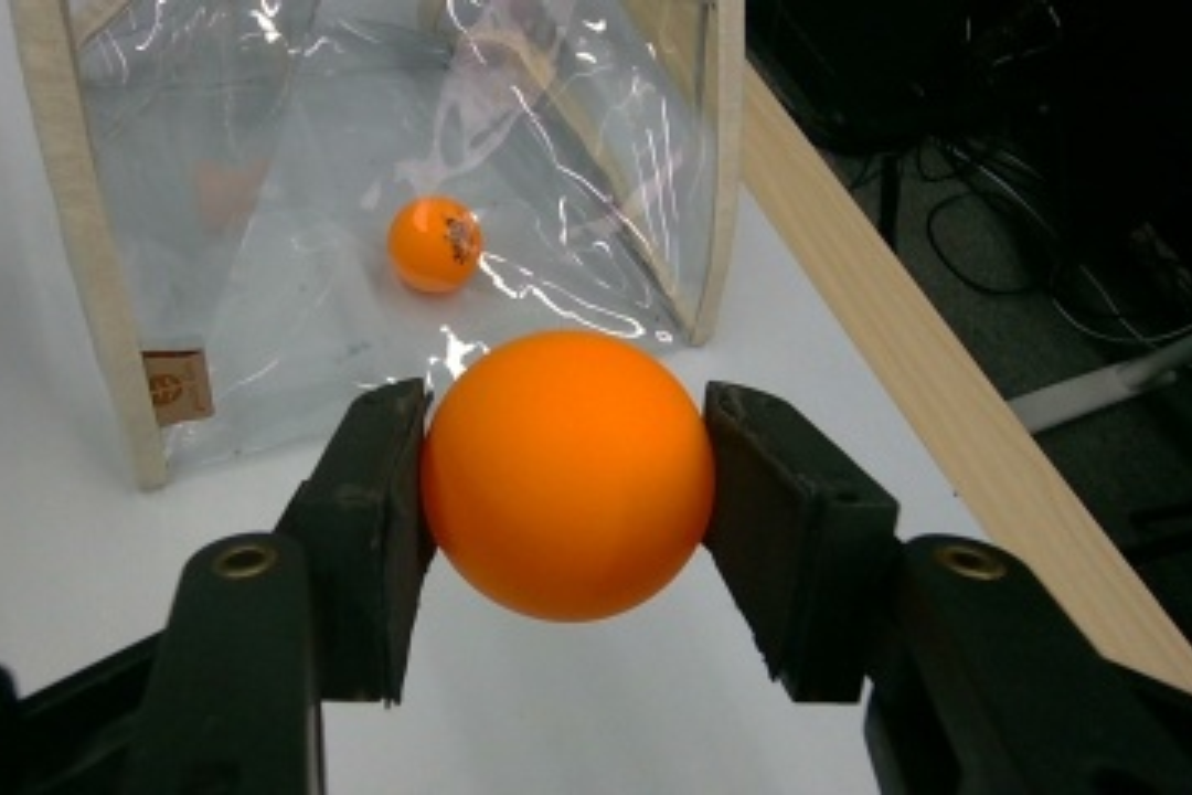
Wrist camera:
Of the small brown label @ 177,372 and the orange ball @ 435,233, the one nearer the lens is the small brown label.
